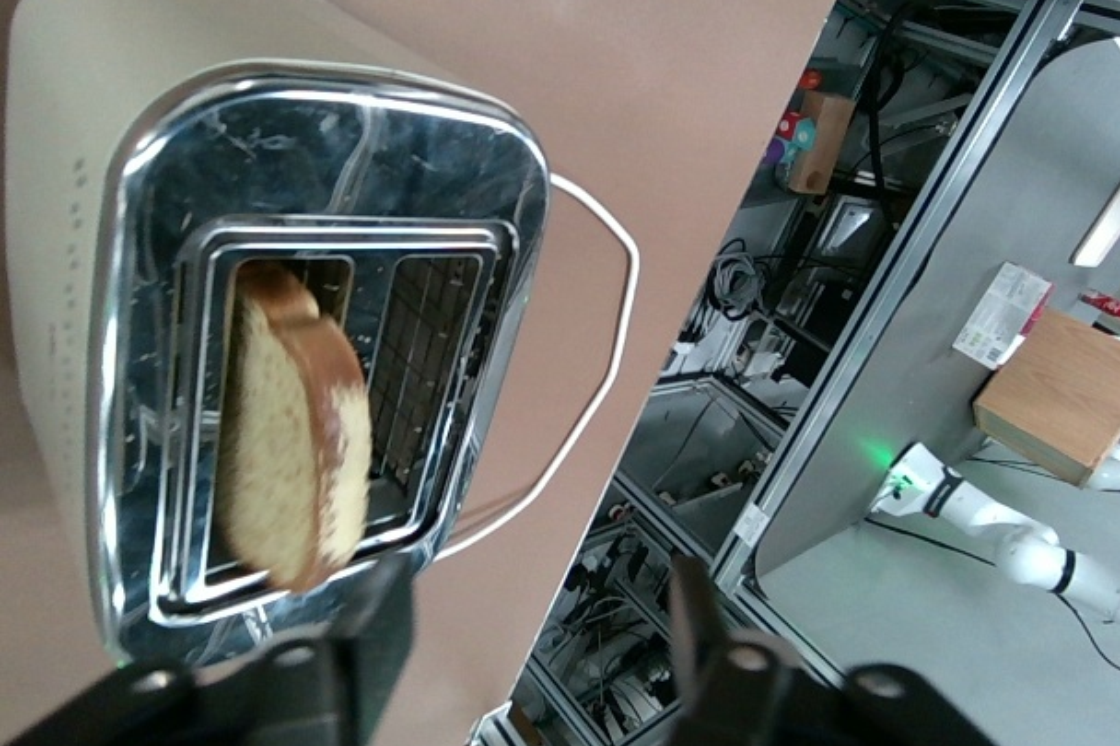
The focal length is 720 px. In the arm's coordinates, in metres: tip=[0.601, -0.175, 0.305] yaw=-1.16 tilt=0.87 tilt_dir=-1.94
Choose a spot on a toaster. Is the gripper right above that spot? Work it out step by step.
Toaster: pixel (210, 124)
Spot straight below the gripper: (356, 375)
Error right in the image ~ -0.010 m
Error up in the image ~ 0.075 m
Image right, in the arm's axes = (cos(yaw), sin(yaw)) = (cos(-1.16), sin(-1.16)) = (0.399, -0.917)
Image up, in the arm's axes = (-sin(yaw), cos(yaw)) = (0.917, 0.399)
Move = error right * image right + error up * image up = -0.010 * (0.399, -0.917) + 0.075 * (0.917, 0.399) = (0.065, 0.039) m
Target = tip + move = (0.601, -0.175) + (0.065, 0.039) = (0.666, -0.136) m
Distance to move = sqrt(0.065**2 + 0.039**2) = 0.076 m
Lined up (within 0.02 m)? 0.076 >= 0.02, so no
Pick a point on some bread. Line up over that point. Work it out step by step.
Bread: pixel (297, 430)
Spot straight below the gripper: (356, 375)
Error right in the image ~ -0.021 m
Error up in the image ~ -0.013 m
Image right, in the arm's axes = (cos(yaw), sin(yaw)) = (cos(-1.16), sin(-1.16)) = (0.399, -0.917)
Image up, in the arm's axes = (-sin(yaw), cos(yaw)) = (0.917, 0.399)
Move = error right * image right + error up * image up = -0.021 * (0.399, -0.917) + (-0.013) * (0.917, 0.399) = (-0.020, 0.014) m
Target = tip + move = (0.601, -0.175) + (-0.020, 0.014) = (0.581, -0.161) m
Distance to move = sqrt((-0.020)**2 + 0.014**2) = 0.024 m
Lined up before moving (within 0.02 m)? 0.024 >= 0.02, so no
